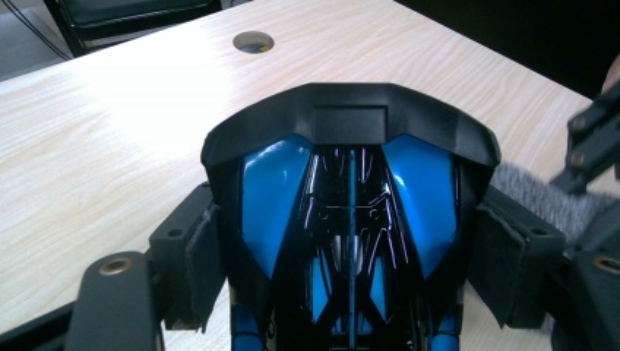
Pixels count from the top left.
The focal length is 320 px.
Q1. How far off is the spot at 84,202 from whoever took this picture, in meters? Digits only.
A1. 0.236

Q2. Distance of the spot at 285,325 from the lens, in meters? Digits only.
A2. 0.078

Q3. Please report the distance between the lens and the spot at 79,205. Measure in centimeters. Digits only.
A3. 23.5

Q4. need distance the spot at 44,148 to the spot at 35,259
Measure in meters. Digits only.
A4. 0.102

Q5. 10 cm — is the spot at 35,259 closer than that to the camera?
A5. no

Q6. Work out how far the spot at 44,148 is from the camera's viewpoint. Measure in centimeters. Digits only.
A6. 26.1

